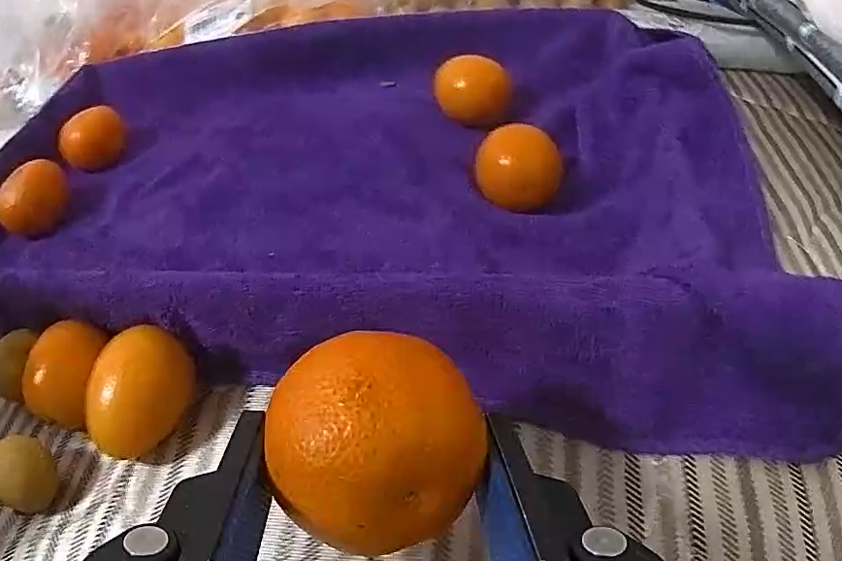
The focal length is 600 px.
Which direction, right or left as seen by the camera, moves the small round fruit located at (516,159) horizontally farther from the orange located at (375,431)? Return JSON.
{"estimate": "right"}

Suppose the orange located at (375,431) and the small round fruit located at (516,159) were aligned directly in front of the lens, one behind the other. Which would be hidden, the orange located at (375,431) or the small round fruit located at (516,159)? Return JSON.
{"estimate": "the small round fruit"}

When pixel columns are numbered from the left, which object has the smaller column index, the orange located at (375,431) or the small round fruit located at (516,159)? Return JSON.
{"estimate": "the orange"}

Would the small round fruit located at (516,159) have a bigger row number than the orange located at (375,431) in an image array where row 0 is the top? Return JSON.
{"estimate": "no"}

